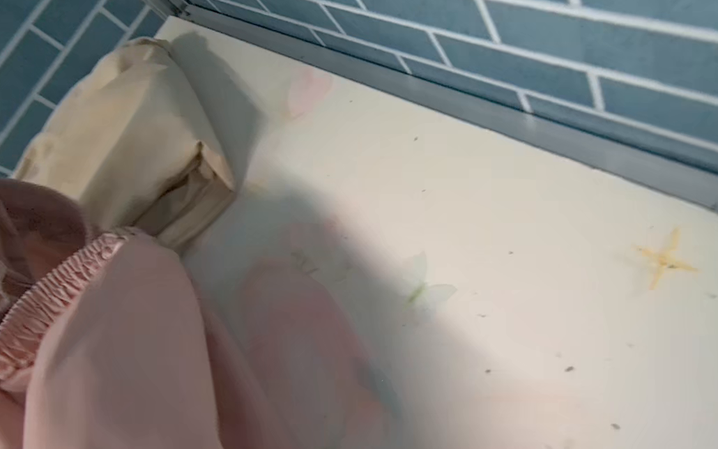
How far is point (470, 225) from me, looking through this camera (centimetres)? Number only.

30.4

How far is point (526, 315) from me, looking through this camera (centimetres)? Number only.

26.1

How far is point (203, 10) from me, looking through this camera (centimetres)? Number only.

64.6

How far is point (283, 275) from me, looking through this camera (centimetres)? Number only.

38.1

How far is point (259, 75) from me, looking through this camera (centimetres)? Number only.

49.8

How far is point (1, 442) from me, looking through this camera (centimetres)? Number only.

26.6

